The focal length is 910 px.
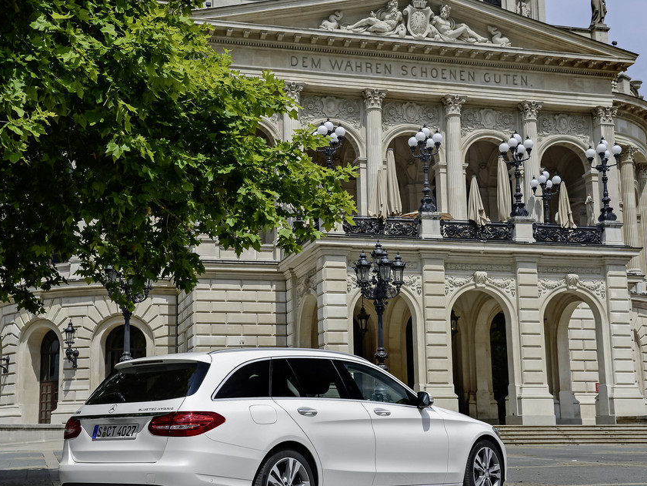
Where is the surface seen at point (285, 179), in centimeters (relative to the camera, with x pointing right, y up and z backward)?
(-53, 87, -1238)

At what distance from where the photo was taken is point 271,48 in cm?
4043

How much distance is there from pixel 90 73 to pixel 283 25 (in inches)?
1280

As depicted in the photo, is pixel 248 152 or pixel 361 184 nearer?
pixel 248 152

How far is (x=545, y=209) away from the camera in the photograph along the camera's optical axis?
40964 mm

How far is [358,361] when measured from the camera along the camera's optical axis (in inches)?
372

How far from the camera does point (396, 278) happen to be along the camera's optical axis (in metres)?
23.9

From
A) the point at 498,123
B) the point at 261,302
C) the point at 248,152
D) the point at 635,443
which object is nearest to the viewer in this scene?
the point at 248,152

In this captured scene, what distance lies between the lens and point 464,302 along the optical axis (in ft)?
125

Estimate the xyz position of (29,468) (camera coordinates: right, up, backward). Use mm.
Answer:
(-5889, -4517, -17998)

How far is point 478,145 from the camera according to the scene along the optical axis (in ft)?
153

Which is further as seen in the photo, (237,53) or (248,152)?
(237,53)

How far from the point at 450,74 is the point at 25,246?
32.2 metres

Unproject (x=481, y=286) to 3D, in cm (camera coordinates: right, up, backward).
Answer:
(561, -156, -3228)

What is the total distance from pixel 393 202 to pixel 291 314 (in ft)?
19.6

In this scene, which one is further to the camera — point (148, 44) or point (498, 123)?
point (498, 123)

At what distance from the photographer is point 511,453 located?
2258 centimetres

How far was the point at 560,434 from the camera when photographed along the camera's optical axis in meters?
29.1

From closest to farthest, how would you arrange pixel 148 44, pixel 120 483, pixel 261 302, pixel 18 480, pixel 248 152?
1. pixel 120 483
2. pixel 148 44
3. pixel 248 152
4. pixel 18 480
5. pixel 261 302

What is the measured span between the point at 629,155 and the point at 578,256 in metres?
18.5

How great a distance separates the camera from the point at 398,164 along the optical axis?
151ft

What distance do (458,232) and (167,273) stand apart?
20361 millimetres

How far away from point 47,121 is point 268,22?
3189cm
